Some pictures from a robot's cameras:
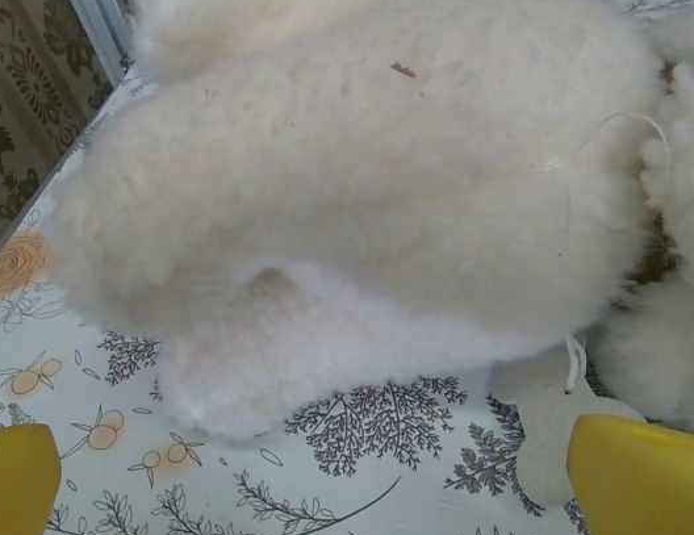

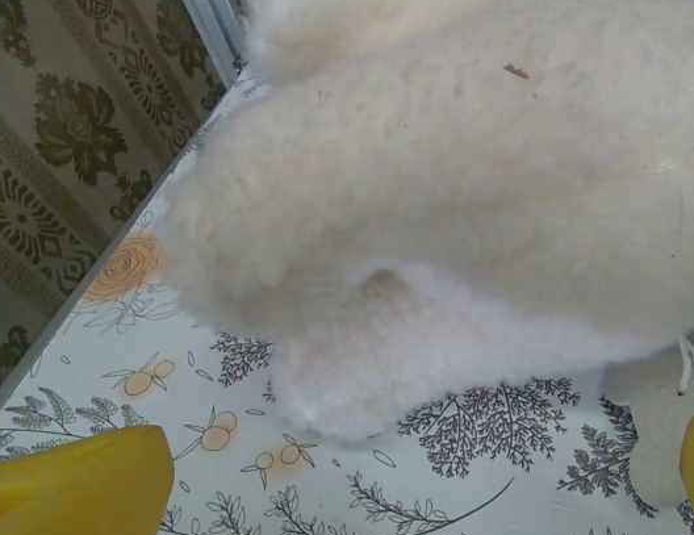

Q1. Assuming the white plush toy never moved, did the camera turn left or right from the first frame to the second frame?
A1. Left

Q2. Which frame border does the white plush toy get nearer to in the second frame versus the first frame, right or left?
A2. Right

